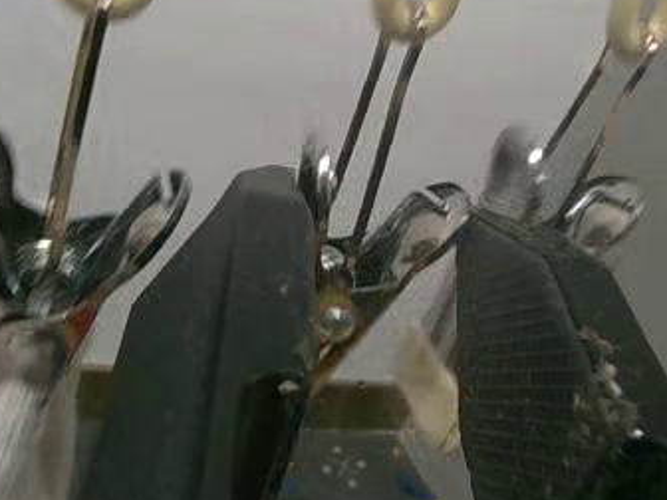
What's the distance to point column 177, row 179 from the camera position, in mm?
roughly 150 mm

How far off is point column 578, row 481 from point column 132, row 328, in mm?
roughly 42 mm

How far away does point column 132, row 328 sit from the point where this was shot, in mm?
roughly 74 mm

